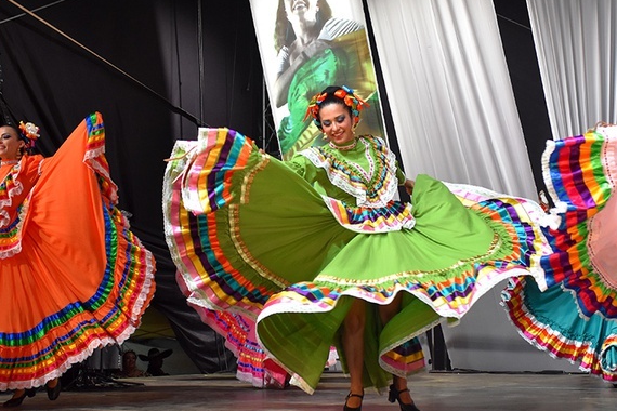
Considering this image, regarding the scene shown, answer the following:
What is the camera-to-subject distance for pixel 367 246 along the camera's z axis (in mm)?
3317

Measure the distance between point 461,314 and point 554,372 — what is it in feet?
11.5

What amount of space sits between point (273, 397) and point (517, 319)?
5.33 ft

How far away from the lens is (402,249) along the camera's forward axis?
3.25 metres

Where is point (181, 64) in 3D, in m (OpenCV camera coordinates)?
(-0.94, -1.05, 6.89)

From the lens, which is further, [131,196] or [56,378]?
[131,196]

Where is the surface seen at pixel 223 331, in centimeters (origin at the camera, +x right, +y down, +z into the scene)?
(-49, 73, 537)

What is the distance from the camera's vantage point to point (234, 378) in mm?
6724

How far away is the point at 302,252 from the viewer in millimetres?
3575

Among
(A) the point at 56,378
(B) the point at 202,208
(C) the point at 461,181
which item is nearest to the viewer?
(B) the point at 202,208

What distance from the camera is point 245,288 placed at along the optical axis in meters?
3.52

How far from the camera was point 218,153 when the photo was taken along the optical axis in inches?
133

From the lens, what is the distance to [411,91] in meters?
6.49

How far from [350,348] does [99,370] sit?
11.1ft

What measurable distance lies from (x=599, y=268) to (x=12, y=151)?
9.44 ft

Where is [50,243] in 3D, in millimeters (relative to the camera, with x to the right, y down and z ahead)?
(-1198, 179, 4335)

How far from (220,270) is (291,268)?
11.0 inches

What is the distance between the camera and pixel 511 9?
6.35m

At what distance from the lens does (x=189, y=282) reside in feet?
11.4

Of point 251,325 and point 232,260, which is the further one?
point 251,325

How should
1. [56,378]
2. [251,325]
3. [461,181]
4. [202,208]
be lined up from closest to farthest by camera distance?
1. [202,208]
2. [56,378]
3. [251,325]
4. [461,181]

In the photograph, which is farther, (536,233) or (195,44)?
(195,44)

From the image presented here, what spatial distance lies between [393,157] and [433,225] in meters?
0.40
